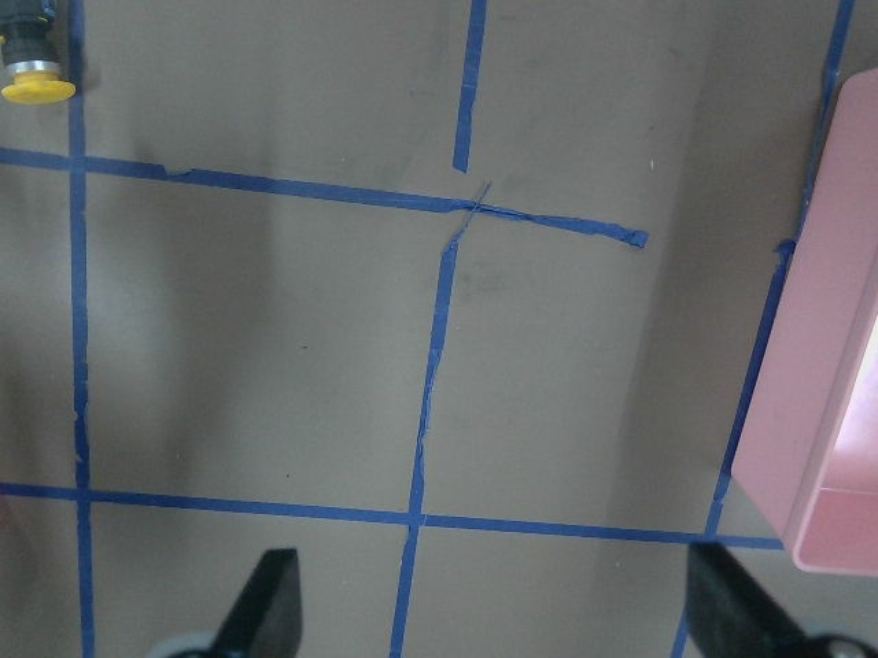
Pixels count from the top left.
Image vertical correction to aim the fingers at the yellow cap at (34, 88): up
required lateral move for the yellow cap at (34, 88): left
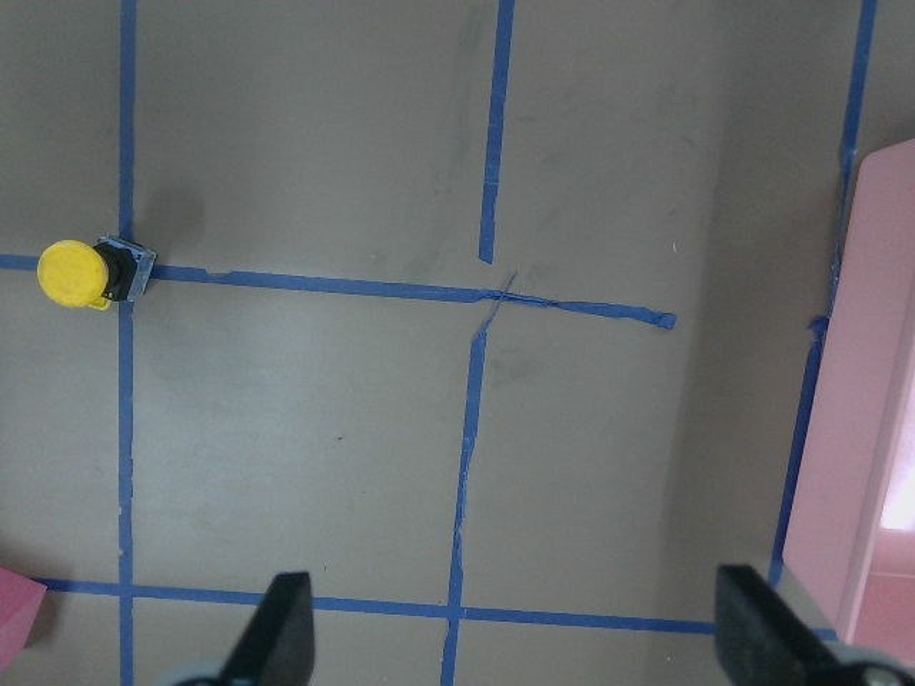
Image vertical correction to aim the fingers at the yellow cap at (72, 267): up
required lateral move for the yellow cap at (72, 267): left
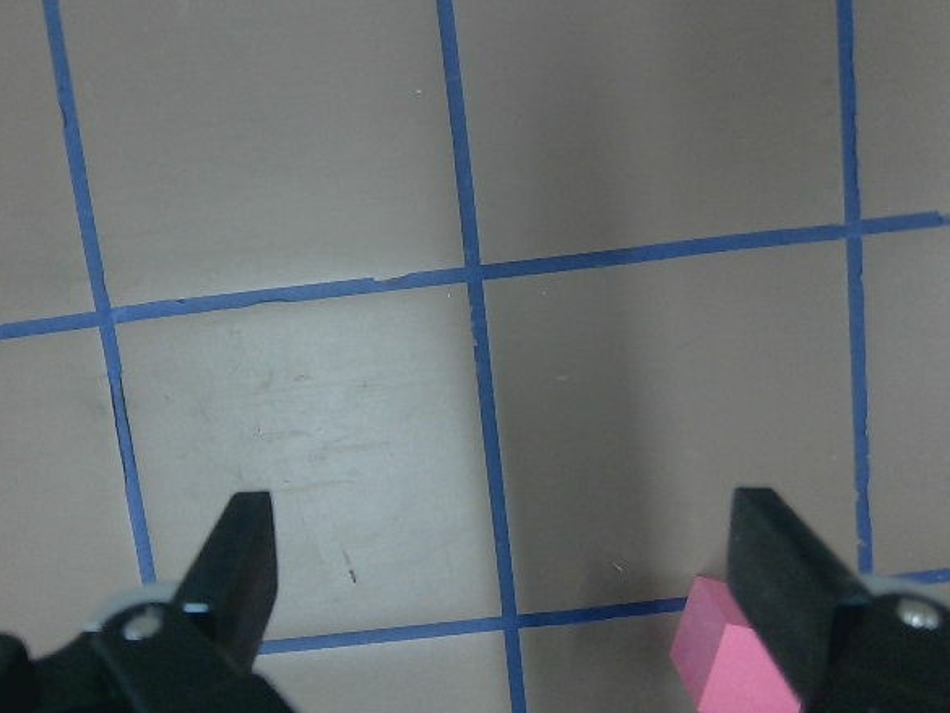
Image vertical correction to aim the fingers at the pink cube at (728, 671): down
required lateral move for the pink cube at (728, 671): right
